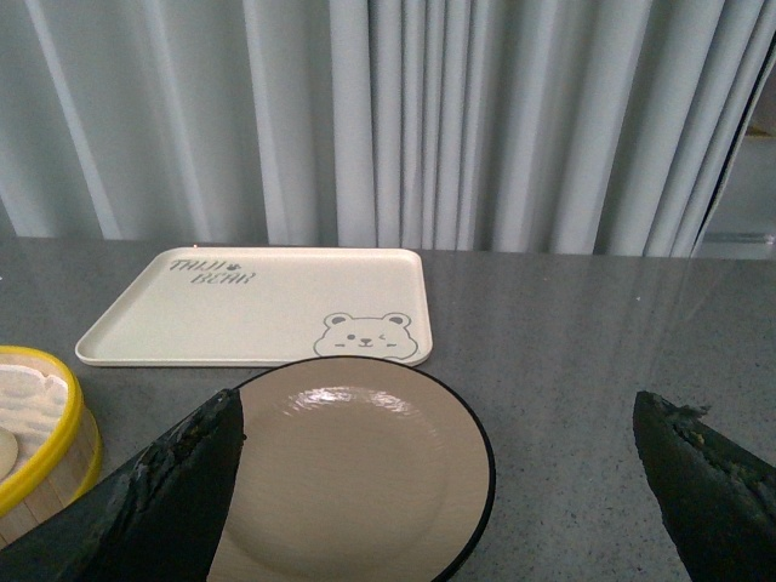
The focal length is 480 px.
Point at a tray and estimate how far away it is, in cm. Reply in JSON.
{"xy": [244, 309], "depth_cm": 58.8}
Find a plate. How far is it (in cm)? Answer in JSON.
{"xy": [353, 486], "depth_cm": 35.3}
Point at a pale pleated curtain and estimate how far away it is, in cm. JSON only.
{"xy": [485, 121], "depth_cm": 65.4}
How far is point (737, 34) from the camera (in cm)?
55.3
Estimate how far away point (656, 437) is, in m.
0.091
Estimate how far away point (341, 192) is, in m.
0.703
